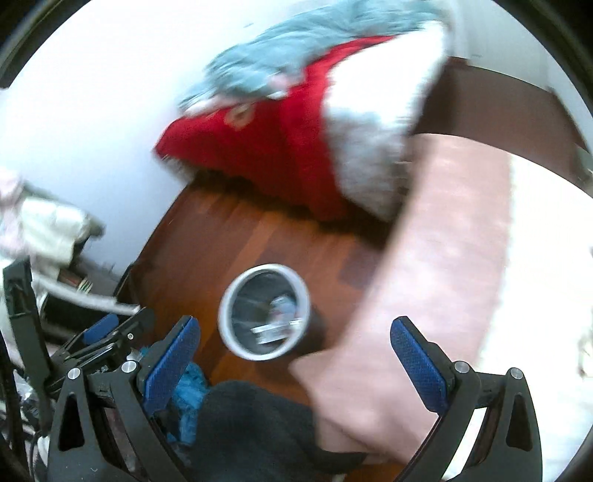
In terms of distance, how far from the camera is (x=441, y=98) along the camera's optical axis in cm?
99.7

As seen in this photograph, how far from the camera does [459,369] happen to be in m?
0.060

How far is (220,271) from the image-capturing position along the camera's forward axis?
40.71 inches

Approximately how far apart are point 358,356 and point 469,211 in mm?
267

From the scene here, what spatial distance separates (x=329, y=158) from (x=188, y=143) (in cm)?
85.5

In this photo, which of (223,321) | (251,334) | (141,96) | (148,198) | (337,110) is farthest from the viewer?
(148,198)

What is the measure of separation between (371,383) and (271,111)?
691 millimetres

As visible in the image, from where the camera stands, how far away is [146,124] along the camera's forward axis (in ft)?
3.624

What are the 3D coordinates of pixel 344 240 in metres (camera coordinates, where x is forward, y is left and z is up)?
(0.837, -0.185, 0.045)

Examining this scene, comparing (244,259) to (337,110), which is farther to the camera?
(244,259)

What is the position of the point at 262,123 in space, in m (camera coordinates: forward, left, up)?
(0.628, 0.098, 0.400)

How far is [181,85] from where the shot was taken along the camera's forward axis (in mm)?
1151

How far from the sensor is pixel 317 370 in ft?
0.997

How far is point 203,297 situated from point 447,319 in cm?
99.8

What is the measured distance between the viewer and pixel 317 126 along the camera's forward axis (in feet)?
1.713

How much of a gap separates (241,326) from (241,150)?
0.607 metres

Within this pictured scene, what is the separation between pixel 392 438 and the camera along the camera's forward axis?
0.607ft

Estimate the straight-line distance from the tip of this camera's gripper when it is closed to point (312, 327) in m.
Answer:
0.644

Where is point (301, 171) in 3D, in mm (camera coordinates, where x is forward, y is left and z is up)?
(666, -22, 244)

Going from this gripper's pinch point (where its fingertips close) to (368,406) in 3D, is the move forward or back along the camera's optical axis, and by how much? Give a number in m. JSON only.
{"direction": "forward", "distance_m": 0.090}

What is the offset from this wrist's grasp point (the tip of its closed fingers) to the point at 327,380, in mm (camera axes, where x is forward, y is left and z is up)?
(130, -41, -128)

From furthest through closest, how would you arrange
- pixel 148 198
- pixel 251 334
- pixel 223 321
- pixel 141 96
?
1. pixel 148 198
2. pixel 141 96
3. pixel 251 334
4. pixel 223 321

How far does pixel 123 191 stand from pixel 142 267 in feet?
1.849

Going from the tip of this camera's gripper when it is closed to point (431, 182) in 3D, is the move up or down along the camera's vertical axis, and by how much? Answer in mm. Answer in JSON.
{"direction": "up", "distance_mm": 152}

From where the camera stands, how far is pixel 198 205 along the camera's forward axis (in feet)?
4.603

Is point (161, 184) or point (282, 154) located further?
point (161, 184)

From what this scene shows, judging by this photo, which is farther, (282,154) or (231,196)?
(231,196)
